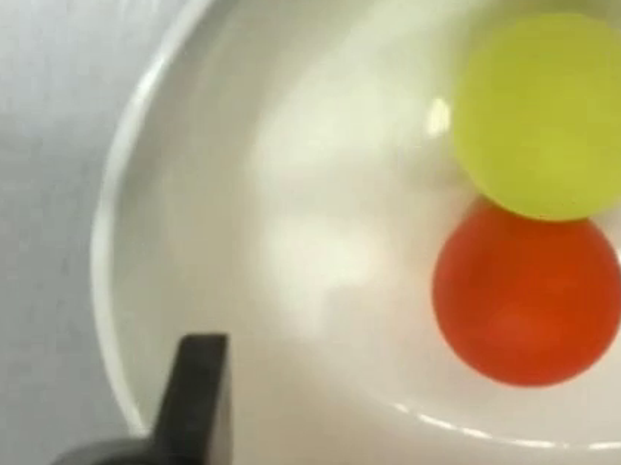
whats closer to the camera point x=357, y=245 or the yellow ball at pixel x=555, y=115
It's the yellow ball at pixel x=555, y=115.
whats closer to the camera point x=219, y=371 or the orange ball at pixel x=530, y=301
It's point x=219, y=371.
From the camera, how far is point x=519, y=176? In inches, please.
I'd say 7.4 in.
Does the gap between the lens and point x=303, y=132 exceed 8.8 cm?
yes
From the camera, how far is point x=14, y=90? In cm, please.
Close to 24.0 cm.
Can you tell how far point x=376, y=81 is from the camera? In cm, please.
Approximately 21.0 cm.
